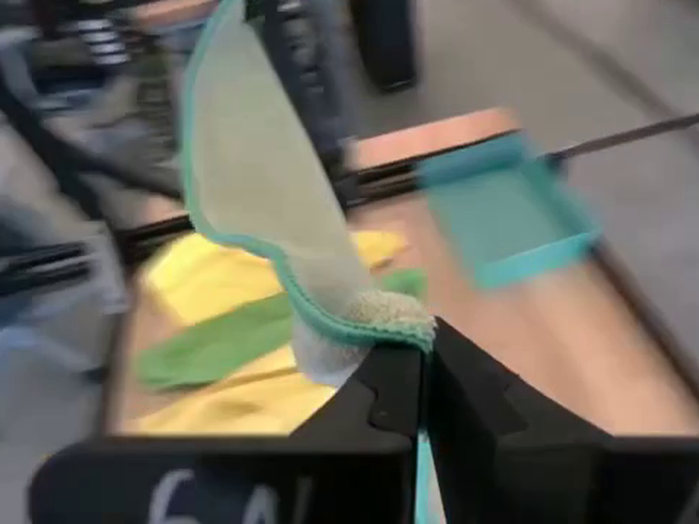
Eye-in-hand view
1. camera to the olive towel located at (x=379, y=320) distance pls
A) 0.07 meters B) 0.10 meters
B
2. What's the depth of point (x=86, y=290) in this frame?
A) 2.76 meters B) 0.87 meters C) 1.55 meters
B
3. What is the depth separation between point (x=516, y=417) and point (x=26, y=283), the farther of the two?
A) 0.57 meters B) 0.80 meters C) 0.29 meters D) 0.40 meters
B
4. camera to point (x=651, y=168) distance pls
A) 2.03 meters B) 4.40 meters
A
5. Depth estimate for point (x=663, y=192), please.
A) 0.21 meters B) 1.92 meters C) 0.92 meters D) 0.44 meters
B
